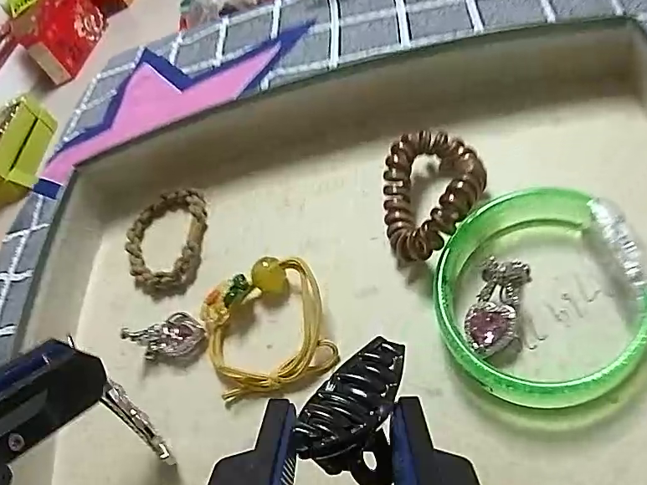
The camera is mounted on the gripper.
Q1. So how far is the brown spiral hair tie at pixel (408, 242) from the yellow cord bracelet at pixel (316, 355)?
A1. About 0.051 meters

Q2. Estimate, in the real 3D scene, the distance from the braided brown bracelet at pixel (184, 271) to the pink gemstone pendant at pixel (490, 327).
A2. About 0.132 meters

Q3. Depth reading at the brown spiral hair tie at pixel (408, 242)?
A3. About 0.181 meters

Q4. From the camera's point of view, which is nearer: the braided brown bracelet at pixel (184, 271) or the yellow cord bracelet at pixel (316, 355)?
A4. The yellow cord bracelet

